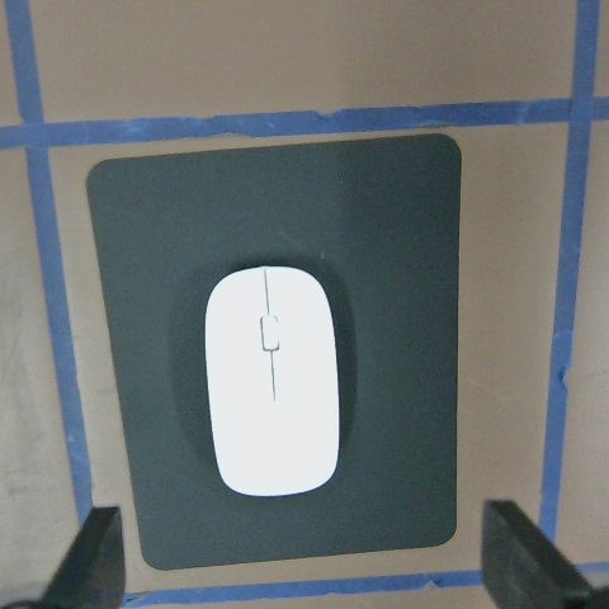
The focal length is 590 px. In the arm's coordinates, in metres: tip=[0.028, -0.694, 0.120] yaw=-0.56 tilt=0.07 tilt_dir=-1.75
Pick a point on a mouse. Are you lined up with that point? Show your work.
Mouse: pixel (270, 352)
Where the gripper would land: (275, 394)
Offset right in the picture ≈ -0.002 m
Offset up in the picture ≈ 0.020 m
Picture right, in the arm's axes = (cos(yaw), sin(yaw)) = (cos(-0.56), sin(-0.56)) = (0.847, -0.531)
Picture up, in the arm's axes = (-sin(yaw), cos(yaw)) = (0.531, 0.847)
Move = offset right × picture right + offset up × picture up = -0.002 × (0.847, -0.531) + 0.020 × (0.531, 0.847) = (0.009, 0.018) m
Target = tip + move = (0.028, -0.694) + (0.009, 0.018) = (0.037, -0.676) m
Length of the move = √(0.009² + 0.018²) = 0.02012 m
Lined up (within 0.02 m)? 0.02012 ≥ 0.02, so no
